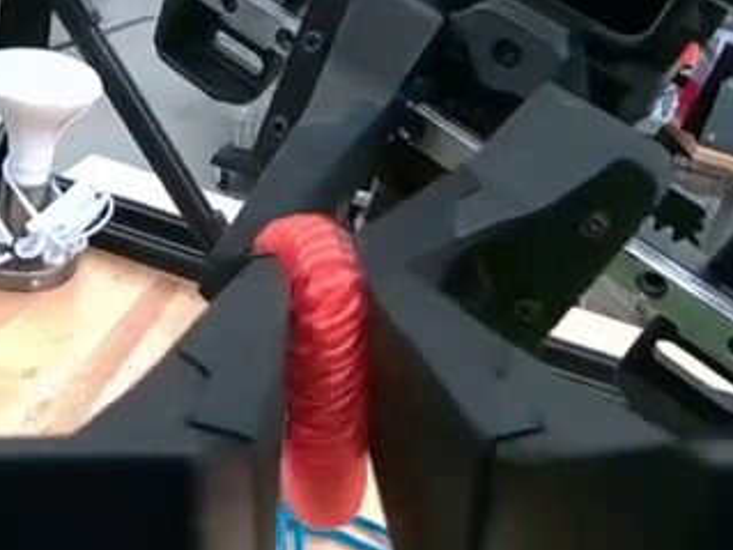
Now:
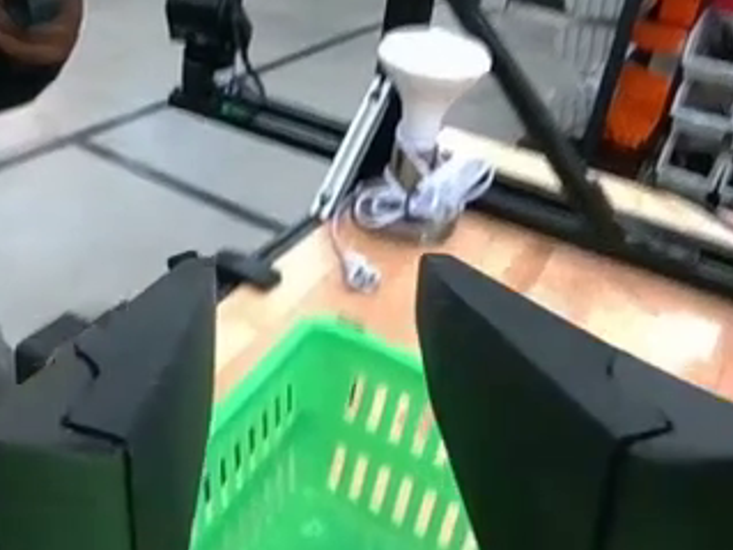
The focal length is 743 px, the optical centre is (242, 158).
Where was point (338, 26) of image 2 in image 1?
hidden
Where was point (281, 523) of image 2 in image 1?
out of view
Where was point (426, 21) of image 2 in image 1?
[43, 41]
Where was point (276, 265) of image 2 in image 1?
out of view
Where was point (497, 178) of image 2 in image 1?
[124, 212]
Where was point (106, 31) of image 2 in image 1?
out of view
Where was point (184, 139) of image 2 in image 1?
out of view
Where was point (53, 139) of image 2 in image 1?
out of view
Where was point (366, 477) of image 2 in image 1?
out of view
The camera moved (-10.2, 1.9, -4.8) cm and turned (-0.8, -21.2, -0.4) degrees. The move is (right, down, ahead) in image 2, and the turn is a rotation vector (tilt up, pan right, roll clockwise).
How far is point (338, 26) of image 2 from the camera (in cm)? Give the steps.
In image 1: hidden, so can't triangulate
Depth ≈ 411.8 cm
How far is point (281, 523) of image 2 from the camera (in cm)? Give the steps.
In image 1: out of view, so can't triangulate
Depth ≈ 21.7 cm
